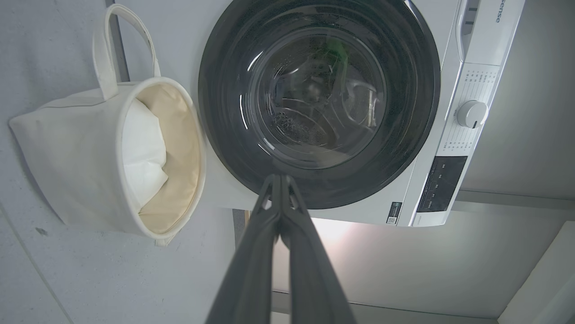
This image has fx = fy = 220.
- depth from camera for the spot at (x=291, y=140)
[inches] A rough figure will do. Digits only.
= 21
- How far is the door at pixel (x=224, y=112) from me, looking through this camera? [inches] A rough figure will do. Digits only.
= 19
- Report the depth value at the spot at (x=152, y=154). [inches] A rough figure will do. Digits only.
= 19
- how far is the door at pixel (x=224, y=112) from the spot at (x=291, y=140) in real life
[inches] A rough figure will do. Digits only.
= 7
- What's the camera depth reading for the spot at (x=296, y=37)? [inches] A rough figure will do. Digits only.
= 18
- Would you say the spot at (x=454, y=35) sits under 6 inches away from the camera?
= nope
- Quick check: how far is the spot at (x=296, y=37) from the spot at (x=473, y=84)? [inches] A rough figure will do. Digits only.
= 14
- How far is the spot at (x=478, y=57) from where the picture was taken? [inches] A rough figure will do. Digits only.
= 15
